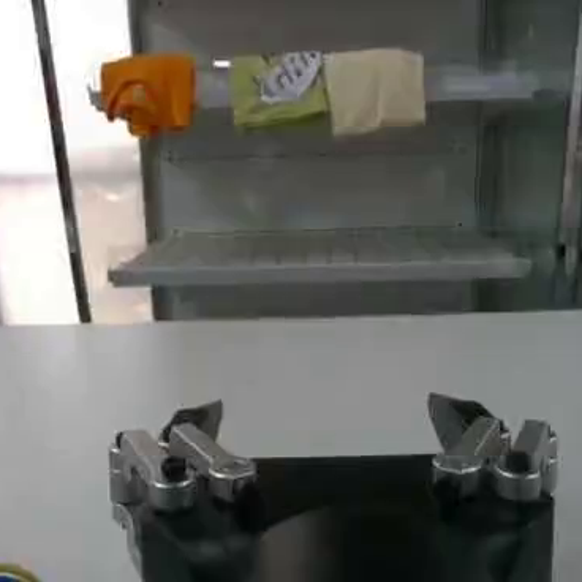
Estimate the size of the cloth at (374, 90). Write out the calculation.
Real size ~ 18.3 cm
Opposite edges: (328, 95), (422, 86)
Size in the image = sqrt((422 - 328)**2 + (95 - 86)**2) = 94 px
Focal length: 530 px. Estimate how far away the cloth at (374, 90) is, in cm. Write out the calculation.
Depth = focal length * real size / size in the image = 530 * 18.3 / 94 = 103.2 cm
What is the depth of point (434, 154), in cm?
139.4
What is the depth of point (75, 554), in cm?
25.0
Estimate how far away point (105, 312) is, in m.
1.552
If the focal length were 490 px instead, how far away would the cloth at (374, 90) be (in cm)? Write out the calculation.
Depth = focal length * real size / size in the image = 490 * 18.3 / 94 = 95.4 cm
